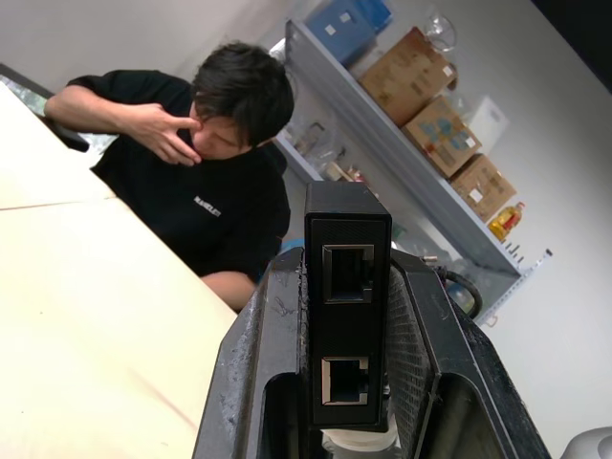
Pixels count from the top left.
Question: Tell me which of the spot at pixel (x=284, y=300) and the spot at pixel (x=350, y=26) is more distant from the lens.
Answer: the spot at pixel (x=350, y=26)

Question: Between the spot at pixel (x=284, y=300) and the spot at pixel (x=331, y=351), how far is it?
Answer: about 28 mm

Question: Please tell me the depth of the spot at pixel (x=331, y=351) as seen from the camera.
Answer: about 92 mm

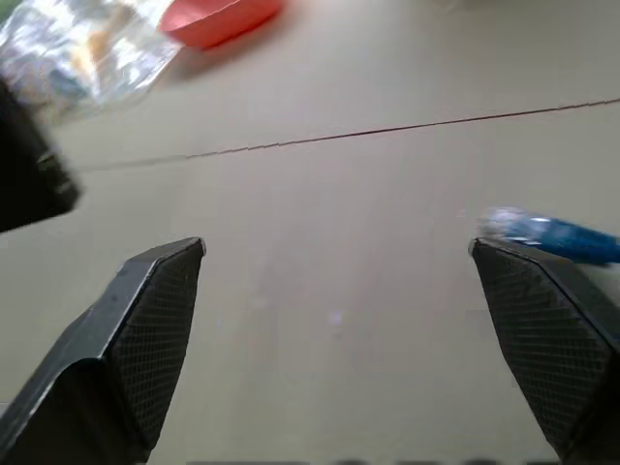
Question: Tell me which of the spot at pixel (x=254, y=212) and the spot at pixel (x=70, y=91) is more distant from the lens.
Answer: the spot at pixel (x=70, y=91)

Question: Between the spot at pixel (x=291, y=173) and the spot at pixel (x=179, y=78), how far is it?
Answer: about 240 mm

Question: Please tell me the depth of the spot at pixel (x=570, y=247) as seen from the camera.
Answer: about 118 mm

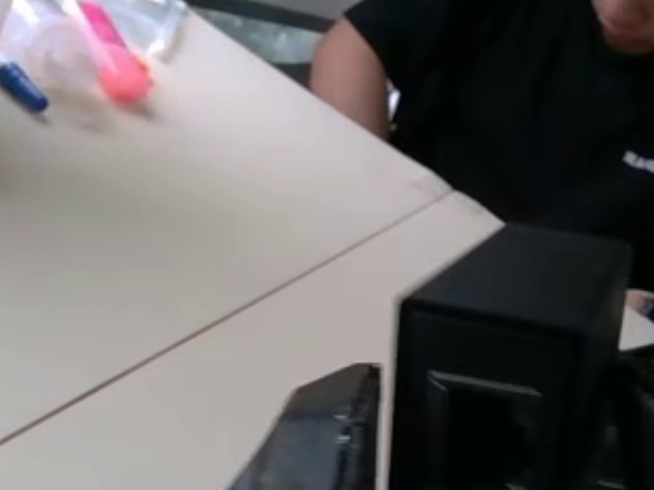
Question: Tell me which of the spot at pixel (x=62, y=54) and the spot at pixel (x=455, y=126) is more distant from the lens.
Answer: the spot at pixel (x=455, y=126)

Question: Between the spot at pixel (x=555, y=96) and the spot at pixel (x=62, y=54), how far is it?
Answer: about 538 mm

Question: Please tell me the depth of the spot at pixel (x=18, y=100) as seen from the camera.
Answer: about 457 mm

